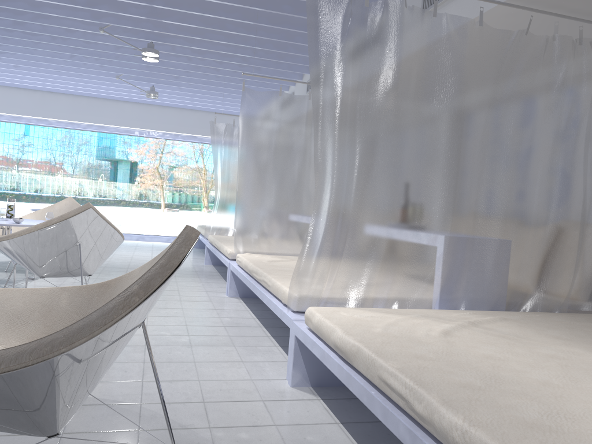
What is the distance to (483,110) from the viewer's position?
269 centimetres

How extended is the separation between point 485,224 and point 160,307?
241 cm

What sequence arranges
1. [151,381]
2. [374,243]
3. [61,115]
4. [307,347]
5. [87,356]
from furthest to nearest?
1. [61,115]
2. [374,243]
3. [151,381]
4. [307,347]
5. [87,356]

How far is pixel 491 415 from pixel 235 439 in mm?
986

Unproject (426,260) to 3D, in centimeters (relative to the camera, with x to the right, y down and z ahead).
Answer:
(66, 20, 260)

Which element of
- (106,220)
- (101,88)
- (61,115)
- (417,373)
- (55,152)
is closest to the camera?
(417,373)

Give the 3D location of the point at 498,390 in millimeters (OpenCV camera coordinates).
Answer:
(529, 440, 1338)

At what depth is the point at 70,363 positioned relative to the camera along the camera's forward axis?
1.14 meters

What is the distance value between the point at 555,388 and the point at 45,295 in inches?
65.1

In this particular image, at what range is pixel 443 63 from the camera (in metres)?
2.57

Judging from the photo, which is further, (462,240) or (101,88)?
(101,88)

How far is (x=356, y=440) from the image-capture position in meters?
1.88

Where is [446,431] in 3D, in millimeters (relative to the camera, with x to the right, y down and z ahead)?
(338, 470, 1150)

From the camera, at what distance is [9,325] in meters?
1.70

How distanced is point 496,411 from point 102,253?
319 centimetres

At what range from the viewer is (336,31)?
2.40 meters

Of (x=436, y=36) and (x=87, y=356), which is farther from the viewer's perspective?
(x=436, y=36)

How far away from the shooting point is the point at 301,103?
4677mm

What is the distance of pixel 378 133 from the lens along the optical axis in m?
2.50

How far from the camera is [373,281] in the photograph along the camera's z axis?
2.49 meters

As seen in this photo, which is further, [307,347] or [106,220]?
[106,220]

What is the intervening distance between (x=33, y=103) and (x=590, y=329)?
888cm

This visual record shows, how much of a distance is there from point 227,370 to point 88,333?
1511 millimetres
